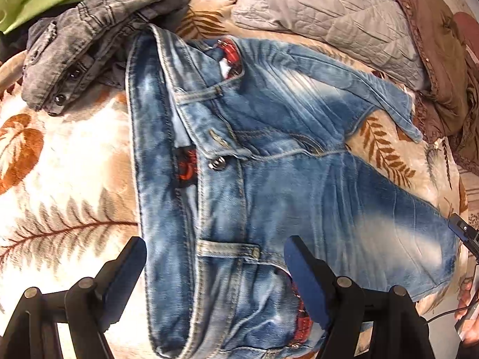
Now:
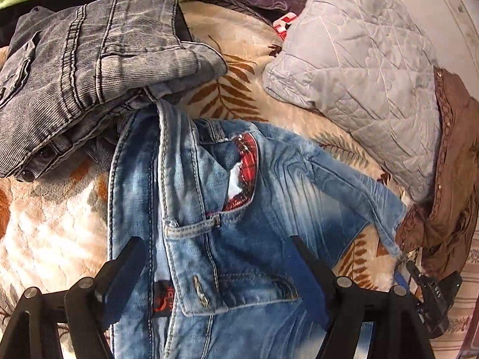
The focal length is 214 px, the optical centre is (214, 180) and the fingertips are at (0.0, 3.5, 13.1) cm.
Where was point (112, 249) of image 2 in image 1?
[133, 123]
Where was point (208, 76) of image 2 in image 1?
[177, 1]
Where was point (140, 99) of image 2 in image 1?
[138, 21]
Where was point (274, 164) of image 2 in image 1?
[257, 59]
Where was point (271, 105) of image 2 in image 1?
[244, 33]
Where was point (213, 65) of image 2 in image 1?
out of view
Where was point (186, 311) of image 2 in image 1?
[207, 153]
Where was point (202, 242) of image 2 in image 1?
[210, 106]
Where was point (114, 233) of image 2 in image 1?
[134, 113]
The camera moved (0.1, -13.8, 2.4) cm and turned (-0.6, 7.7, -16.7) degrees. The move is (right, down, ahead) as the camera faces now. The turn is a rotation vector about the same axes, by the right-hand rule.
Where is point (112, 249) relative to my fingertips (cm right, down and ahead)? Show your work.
Match in image 1: (133, 123)
Lens distortion: too large to triangulate
Depth by eye ≈ 15.8 cm
Right of the camera ≈ -8.6 cm
Down from the camera ≈ 5.7 cm
From the fingertips = (right, down, depth) - fingertips = (-8.6, 5.7, 15.8) - (0.0, 3.5, 13.1) = (-8.6, 2.2, 2.7) cm
Is that point where the fingertips would close? no
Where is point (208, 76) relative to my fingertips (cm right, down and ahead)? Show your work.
Match in image 1: (177, 1)
Lens distortion: too large to triangulate
Depth by eye ≈ 15.7 cm
Right of the camera ≈ -0.5 cm
Down from the camera ≈ -8.4 cm
From the fingertips = (right, down, depth) - fingertips = (-0.5, -8.4, 15.7) - (0.0, 3.5, 13.1) = (-0.5, -11.9, 2.6) cm
Is that point where the fingertips would close? no
